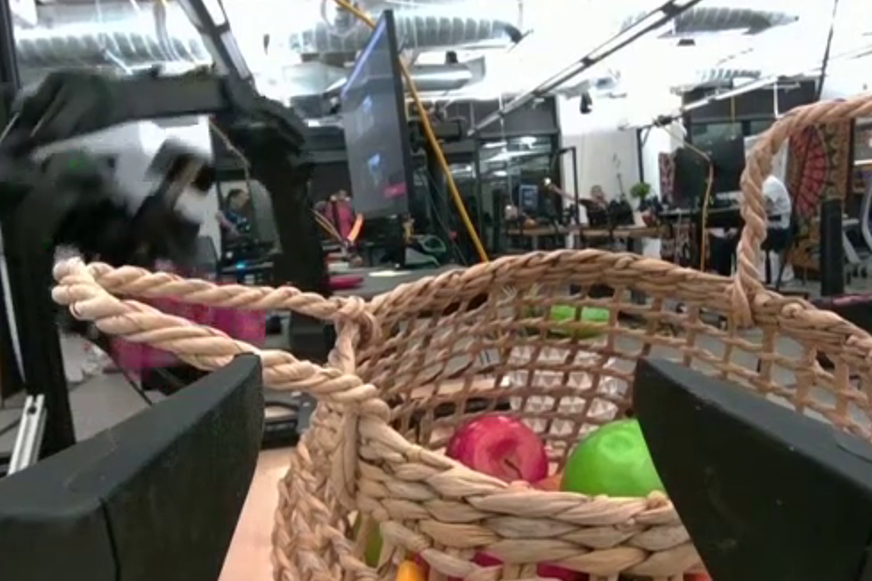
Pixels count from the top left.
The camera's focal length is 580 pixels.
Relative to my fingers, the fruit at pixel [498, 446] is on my right.
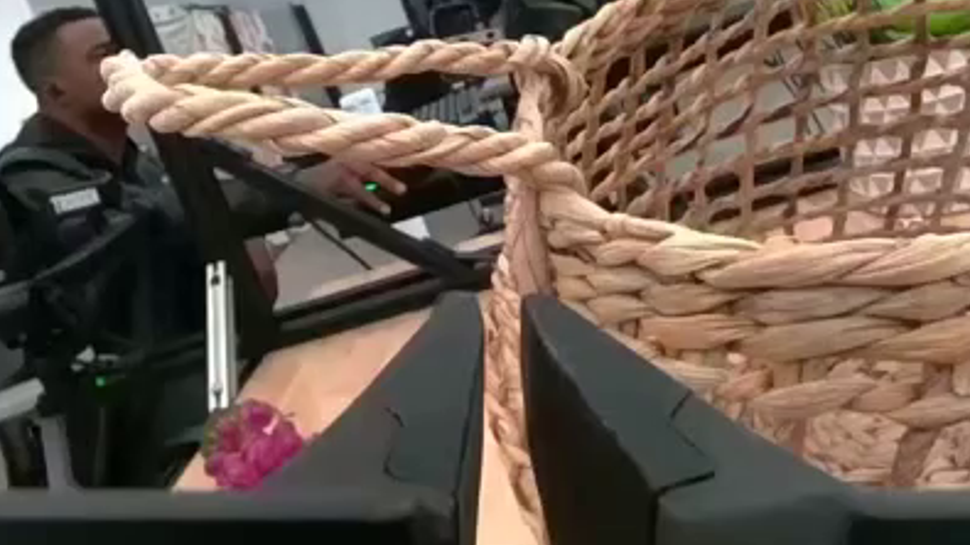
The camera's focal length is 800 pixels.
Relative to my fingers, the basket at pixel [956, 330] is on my right.
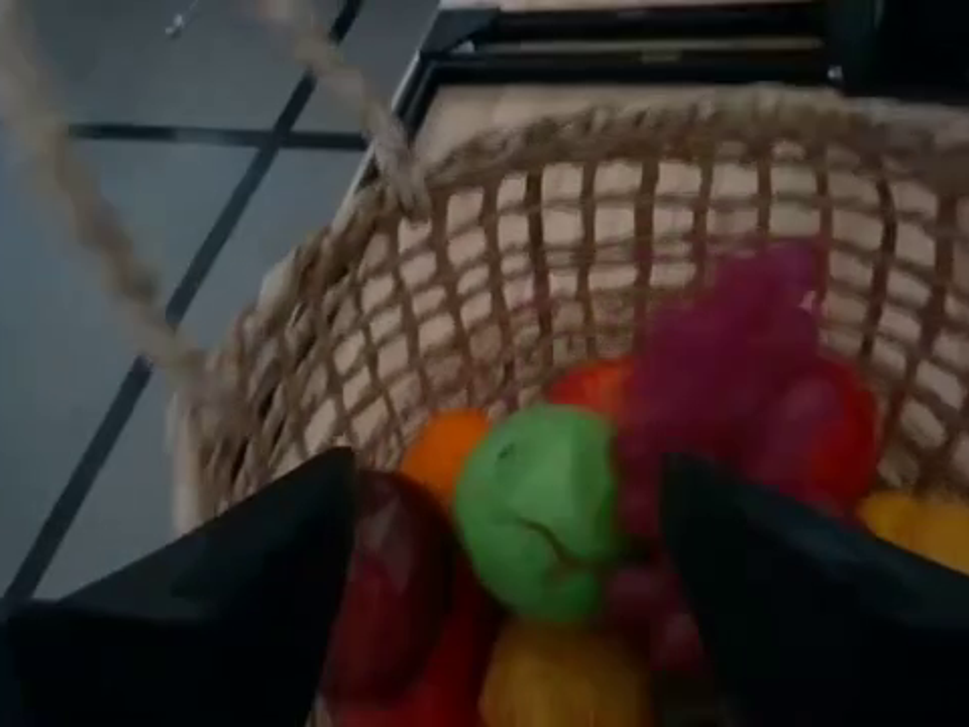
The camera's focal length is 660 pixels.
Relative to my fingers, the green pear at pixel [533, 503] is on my right.
